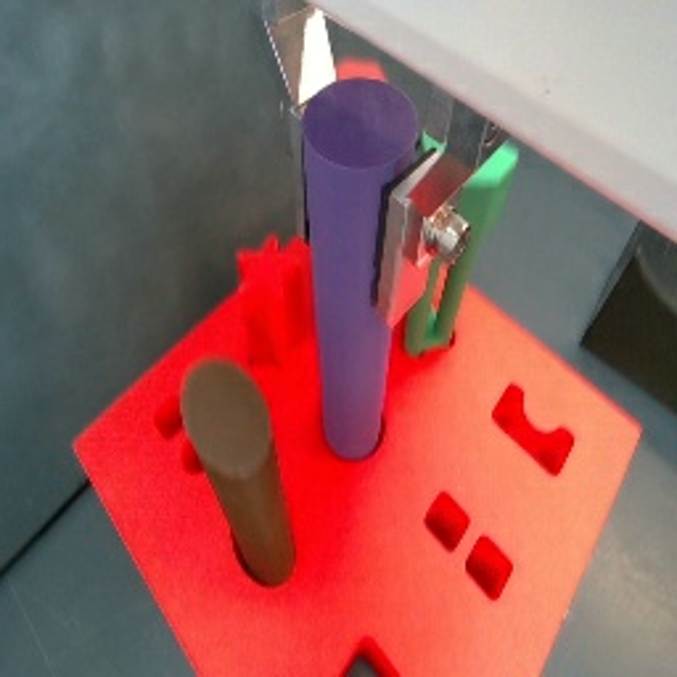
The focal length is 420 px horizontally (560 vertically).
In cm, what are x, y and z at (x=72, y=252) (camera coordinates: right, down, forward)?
(-16.3, -4.2, 26.0)

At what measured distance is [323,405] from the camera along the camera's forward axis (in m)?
0.207

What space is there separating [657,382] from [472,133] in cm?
28.4

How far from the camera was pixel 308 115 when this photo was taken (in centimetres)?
11.8

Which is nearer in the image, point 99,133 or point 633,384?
point 99,133

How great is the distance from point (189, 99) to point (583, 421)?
12.02 inches

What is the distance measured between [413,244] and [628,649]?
9.34 inches

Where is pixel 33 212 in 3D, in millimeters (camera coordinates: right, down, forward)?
(-180, -58, 248)

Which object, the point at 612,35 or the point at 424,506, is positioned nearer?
the point at 612,35

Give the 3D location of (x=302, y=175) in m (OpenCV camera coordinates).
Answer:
(-0.009, -0.040, 0.134)

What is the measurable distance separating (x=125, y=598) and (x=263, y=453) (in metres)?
0.180

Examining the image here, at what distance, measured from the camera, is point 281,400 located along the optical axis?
0.244m

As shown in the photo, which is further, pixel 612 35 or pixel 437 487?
pixel 437 487

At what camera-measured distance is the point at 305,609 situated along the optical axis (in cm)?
19.3

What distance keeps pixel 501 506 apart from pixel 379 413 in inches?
2.93

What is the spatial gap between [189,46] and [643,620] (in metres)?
0.403

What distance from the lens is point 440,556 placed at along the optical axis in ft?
0.668

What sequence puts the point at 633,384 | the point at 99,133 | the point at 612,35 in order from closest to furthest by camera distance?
the point at 612,35
the point at 99,133
the point at 633,384

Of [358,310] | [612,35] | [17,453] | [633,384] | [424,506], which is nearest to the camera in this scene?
[612,35]

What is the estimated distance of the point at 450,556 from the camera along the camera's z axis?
204 mm

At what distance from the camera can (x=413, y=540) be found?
0.680ft

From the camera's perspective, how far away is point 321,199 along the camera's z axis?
12.0 cm

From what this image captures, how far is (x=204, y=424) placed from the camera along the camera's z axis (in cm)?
12.4
